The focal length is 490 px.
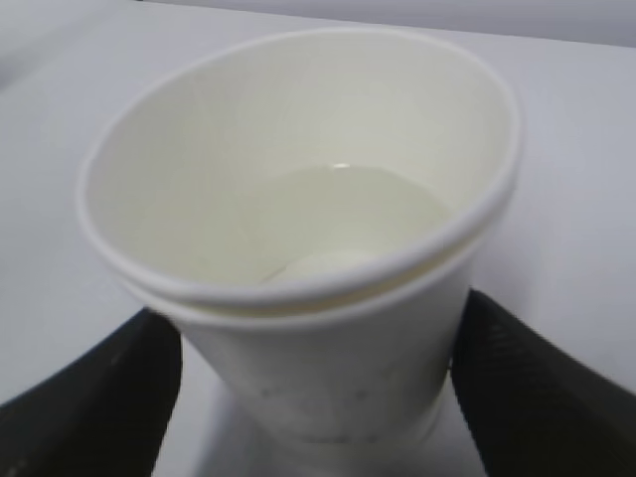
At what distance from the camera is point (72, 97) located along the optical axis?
0.30 m

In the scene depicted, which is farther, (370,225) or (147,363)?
(370,225)

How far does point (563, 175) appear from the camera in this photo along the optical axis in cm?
19.0

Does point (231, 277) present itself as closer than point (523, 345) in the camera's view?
No

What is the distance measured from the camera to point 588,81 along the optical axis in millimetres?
235

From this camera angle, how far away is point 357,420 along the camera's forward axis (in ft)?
0.34

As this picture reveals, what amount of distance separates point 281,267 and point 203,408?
4.7 cm

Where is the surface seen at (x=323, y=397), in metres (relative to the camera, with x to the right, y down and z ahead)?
(0.001, 0.033, 0.091)

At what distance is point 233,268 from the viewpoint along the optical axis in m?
0.14

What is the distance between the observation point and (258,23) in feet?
1.14

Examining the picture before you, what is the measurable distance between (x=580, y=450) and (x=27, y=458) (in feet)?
0.24

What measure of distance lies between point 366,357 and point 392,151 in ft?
0.19

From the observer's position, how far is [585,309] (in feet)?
0.48

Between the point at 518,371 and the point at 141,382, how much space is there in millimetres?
70

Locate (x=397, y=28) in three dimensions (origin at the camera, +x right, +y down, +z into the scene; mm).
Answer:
(51, -126, 322)

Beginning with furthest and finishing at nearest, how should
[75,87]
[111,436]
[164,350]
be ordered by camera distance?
[75,87], [164,350], [111,436]

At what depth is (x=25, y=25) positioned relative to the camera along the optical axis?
41.6cm

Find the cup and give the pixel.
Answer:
(309, 288)
